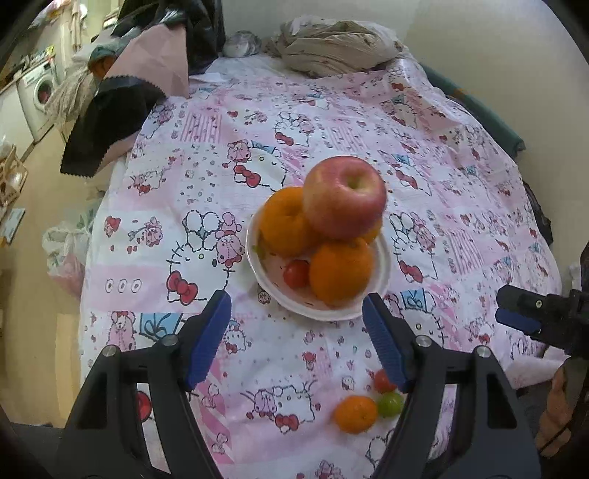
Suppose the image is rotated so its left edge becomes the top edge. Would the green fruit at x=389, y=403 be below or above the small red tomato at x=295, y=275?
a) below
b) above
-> a
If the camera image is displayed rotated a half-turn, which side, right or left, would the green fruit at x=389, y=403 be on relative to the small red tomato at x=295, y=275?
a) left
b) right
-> a
